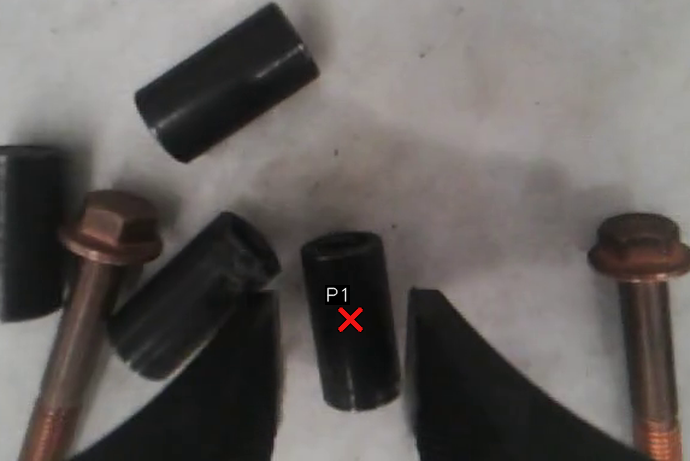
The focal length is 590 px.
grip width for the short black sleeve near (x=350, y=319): 17 millimeters.
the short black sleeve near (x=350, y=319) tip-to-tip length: 37 millimeters.
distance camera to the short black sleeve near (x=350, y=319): 121 millimeters.
